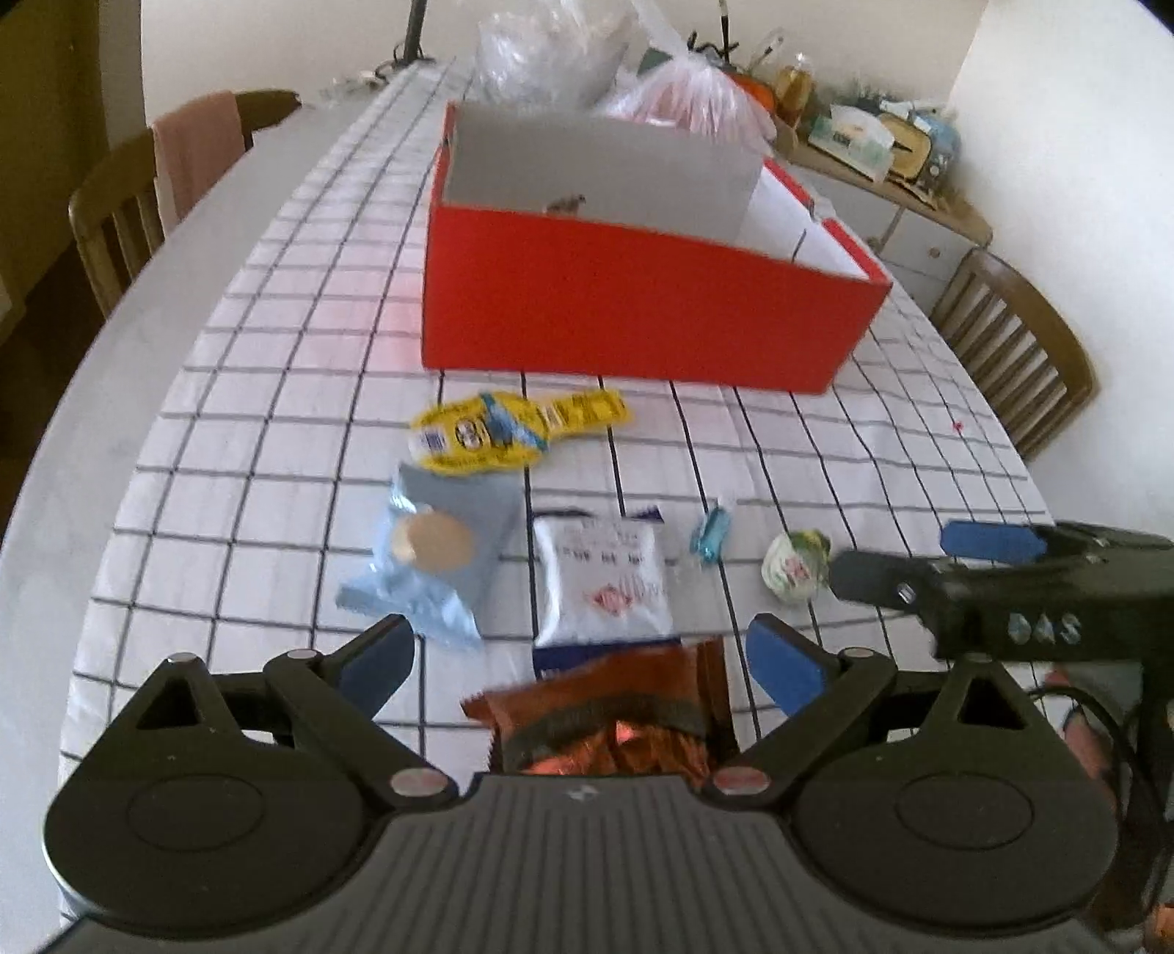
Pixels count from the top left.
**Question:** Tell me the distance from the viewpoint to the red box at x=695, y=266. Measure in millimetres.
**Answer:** approximately 257 mm

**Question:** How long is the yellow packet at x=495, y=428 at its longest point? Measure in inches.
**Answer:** approximately 4.6 in

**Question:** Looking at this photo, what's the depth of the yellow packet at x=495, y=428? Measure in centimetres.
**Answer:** approximately 27.2 cm

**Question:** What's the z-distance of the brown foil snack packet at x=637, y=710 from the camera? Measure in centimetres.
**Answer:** approximately 16.6 cm

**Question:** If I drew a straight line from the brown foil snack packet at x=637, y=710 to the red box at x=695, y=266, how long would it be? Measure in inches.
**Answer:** approximately 8.2 in

